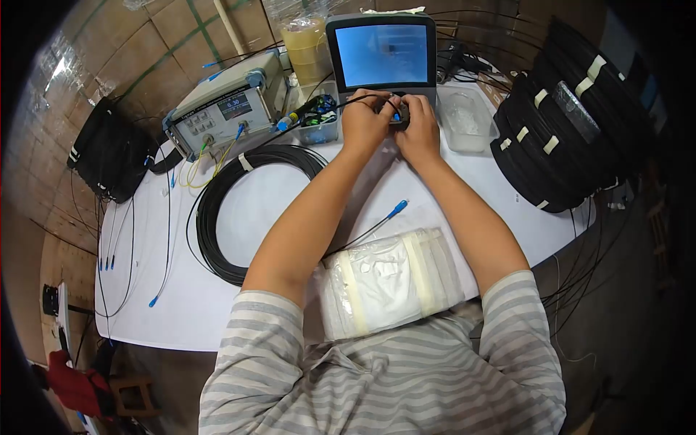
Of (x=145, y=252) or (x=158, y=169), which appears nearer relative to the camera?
(x=145, y=252)

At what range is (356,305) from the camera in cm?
31.7

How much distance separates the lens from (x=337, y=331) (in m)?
0.318

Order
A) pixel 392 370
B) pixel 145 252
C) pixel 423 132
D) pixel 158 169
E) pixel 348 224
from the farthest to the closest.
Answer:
pixel 158 169
pixel 145 252
pixel 348 224
pixel 423 132
pixel 392 370

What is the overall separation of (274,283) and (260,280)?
0.018 m

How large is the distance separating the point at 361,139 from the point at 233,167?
305 mm

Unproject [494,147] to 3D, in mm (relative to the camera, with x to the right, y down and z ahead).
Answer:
(343, -164, 391)

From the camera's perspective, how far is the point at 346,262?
13.61 inches

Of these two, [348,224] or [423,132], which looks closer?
[423,132]

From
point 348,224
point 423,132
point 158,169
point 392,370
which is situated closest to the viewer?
point 392,370

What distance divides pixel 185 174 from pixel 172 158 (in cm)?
9.5

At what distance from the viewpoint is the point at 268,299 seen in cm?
24.1

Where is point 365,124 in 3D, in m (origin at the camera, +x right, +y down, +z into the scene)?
(0.039, -0.155, 0.332)

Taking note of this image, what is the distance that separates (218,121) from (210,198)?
18.1 cm

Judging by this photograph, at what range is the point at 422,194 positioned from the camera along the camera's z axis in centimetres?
40.7

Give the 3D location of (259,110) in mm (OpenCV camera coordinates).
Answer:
(-181, -245, 427)

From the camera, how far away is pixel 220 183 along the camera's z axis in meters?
0.450

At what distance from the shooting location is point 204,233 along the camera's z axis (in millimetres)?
400

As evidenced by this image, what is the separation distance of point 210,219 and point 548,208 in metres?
0.738

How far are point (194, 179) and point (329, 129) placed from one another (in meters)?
0.400

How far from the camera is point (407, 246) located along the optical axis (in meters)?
0.338

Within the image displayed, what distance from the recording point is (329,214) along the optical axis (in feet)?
1.030
